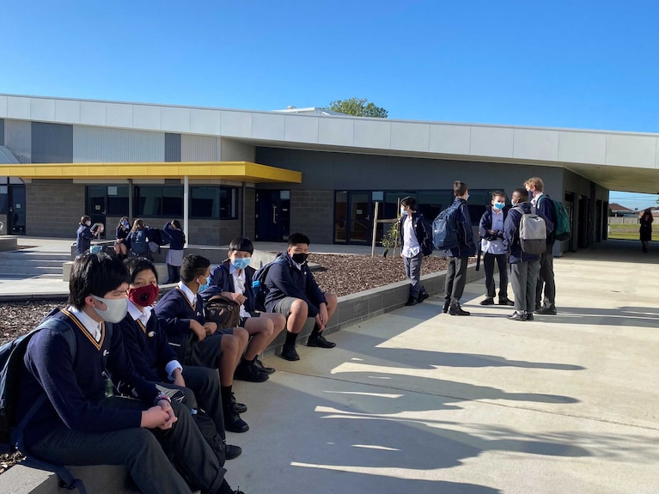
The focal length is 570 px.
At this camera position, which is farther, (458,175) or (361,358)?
(458,175)

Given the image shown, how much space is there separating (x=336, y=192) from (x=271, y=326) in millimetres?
18414

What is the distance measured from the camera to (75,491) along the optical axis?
8.76 feet

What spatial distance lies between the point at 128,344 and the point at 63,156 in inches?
945

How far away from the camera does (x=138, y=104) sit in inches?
891

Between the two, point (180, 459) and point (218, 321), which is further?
point (218, 321)

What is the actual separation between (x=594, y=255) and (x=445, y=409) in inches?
734

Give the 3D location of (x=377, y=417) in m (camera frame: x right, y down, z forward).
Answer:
(0.37, 1.29, 4.28)

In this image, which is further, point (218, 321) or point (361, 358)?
point (361, 358)

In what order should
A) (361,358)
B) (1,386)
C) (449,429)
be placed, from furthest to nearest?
(361,358) > (449,429) > (1,386)

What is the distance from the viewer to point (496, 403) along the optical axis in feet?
15.2

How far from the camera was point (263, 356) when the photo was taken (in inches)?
222

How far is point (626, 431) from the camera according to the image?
4079mm

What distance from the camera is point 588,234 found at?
1085 inches

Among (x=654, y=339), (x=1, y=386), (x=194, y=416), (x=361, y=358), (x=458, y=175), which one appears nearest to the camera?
(x=1, y=386)

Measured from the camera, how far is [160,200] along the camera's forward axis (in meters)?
23.4

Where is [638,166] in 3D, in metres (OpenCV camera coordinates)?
(9.13, -2.38, 16.54)

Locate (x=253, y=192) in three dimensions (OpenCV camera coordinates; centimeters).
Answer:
(-325, -233, 2433)

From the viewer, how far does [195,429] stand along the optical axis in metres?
2.95

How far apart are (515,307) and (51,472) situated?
689 cm

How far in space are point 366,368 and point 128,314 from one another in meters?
2.78

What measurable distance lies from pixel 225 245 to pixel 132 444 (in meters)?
20.0

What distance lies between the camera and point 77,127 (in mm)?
24126
